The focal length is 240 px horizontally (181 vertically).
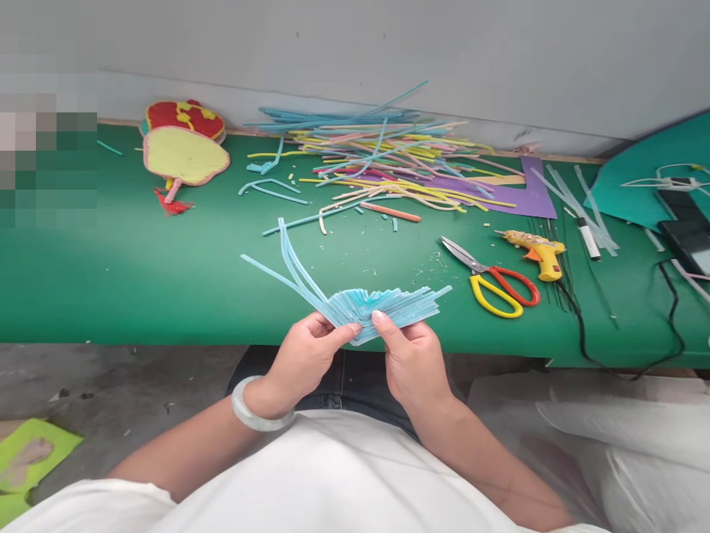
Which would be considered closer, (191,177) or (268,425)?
(268,425)

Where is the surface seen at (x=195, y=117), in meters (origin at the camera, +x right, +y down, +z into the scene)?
(-0.323, -0.396, 0.464)

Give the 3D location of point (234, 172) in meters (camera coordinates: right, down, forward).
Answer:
(-0.248, -0.251, 0.474)

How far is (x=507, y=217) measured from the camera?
1.678ft

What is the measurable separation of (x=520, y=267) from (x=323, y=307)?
0.385m

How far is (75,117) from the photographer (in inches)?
17.97

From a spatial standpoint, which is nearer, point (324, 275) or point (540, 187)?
point (324, 275)

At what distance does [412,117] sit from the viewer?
1.762ft

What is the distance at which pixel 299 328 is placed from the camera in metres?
0.251

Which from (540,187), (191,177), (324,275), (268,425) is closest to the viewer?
(268,425)

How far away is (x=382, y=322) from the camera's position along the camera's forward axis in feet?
0.812

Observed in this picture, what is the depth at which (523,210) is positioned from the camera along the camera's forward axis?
0.527 metres

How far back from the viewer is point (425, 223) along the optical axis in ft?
1.558

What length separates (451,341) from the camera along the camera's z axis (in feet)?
1.228

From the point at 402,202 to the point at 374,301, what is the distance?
32.7 cm

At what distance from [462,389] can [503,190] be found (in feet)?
3.162

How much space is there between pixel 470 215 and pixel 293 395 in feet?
1.638

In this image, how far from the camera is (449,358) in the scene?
1073 millimetres

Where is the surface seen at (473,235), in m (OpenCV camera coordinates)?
(0.222, -0.076, 0.476)

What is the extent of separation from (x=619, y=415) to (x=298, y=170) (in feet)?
3.083

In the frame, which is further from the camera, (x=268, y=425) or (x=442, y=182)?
(x=442, y=182)

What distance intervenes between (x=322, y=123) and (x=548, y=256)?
21.82 inches

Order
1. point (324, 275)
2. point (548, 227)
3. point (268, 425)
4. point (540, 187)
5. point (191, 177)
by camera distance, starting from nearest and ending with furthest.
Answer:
point (268, 425) → point (324, 275) → point (191, 177) → point (548, 227) → point (540, 187)
